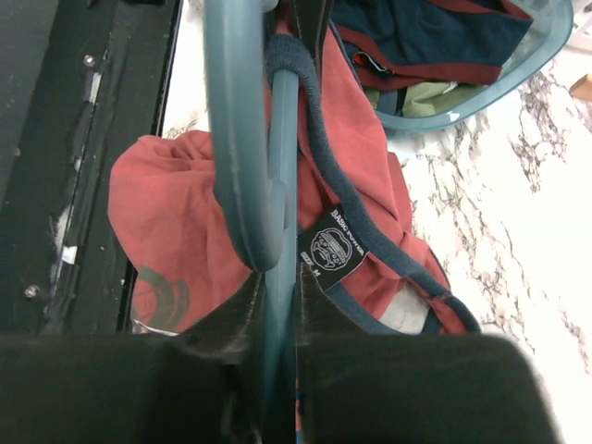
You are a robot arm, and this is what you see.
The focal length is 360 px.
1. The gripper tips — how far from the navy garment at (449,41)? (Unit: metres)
0.310
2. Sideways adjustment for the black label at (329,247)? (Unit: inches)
1.0 to the right
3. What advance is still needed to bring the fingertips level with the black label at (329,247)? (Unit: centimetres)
5.0
